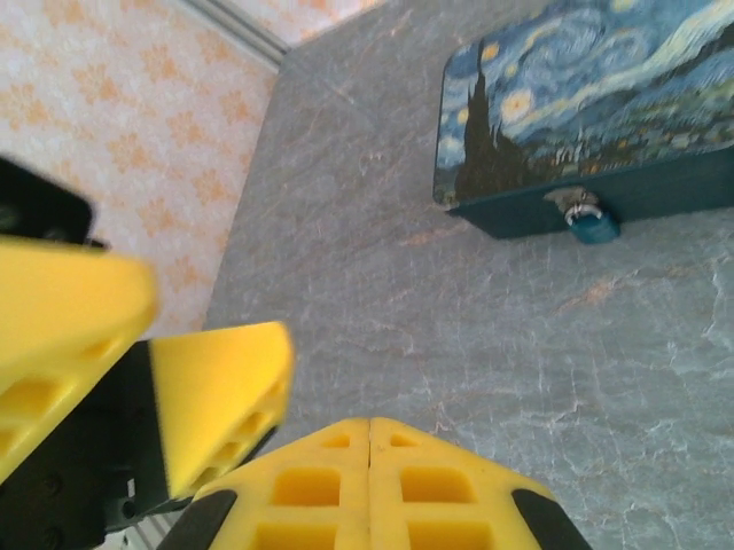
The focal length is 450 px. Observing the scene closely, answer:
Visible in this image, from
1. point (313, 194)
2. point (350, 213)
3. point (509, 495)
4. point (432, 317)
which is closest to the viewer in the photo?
point (509, 495)

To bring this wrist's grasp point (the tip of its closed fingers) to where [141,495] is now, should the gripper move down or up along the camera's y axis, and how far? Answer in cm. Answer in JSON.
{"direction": "down", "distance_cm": 3.9}

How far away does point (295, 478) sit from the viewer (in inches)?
2.82

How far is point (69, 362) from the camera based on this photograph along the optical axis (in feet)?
0.281

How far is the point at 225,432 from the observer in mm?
141

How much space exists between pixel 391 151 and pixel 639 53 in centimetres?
26.6

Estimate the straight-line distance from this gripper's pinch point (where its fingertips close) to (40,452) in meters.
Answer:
0.109

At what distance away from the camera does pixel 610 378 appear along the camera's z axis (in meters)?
0.269

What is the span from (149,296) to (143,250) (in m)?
0.628

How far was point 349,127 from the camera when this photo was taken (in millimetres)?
537

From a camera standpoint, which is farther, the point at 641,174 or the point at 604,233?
the point at 604,233

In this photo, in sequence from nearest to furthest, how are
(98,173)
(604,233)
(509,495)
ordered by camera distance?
(509,495) < (604,233) < (98,173)

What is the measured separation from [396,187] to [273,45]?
453mm

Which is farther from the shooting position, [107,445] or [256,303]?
[256,303]

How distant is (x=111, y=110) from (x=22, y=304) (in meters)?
0.647

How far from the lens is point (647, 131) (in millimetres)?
220

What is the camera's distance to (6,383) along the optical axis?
0.079 meters

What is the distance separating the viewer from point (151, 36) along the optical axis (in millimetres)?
641

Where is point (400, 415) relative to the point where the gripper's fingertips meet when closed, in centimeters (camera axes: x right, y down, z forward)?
(2.4, 8.4, 27.7)

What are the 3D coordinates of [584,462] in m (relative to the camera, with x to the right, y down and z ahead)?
(0.127, 0.115, 0.266)

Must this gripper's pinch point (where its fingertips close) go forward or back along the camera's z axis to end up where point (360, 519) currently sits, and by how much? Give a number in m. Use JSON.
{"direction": "back", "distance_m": 0.036}

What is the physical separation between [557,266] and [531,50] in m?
0.142

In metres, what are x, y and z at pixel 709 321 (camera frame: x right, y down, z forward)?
(0.185, 0.027, 0.243)

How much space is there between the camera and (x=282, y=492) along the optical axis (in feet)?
0.230

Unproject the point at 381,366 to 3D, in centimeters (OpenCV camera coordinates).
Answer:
(0.9, 8.4, 39.9)

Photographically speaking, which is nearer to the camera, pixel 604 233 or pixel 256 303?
pixel 604 233

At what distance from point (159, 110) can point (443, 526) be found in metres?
0.729
